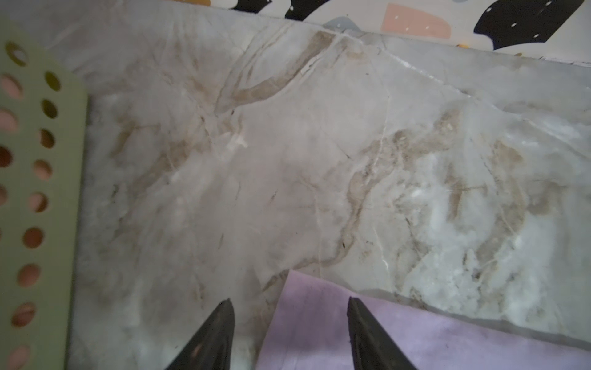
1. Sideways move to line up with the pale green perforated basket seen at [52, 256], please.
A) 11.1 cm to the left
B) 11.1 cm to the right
A
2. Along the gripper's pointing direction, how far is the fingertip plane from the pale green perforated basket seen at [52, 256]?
1.5 cm
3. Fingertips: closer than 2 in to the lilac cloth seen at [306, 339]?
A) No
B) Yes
B
